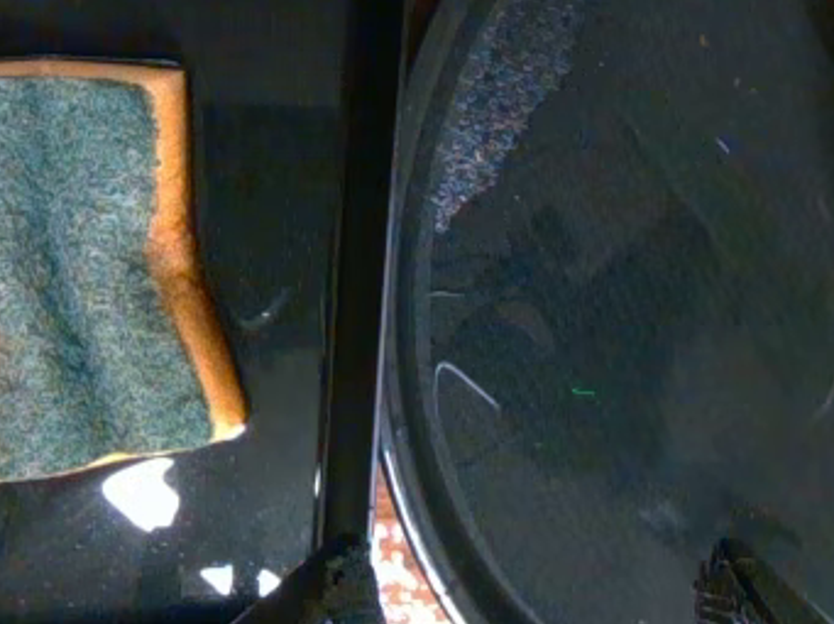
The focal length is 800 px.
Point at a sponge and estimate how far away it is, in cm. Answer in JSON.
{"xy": [81, 258], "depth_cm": 17.4}
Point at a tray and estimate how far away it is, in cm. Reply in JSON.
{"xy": [656, 346], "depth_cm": 25.3}
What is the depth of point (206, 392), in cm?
18.8
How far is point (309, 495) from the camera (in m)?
0.223
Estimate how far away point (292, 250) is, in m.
0.210
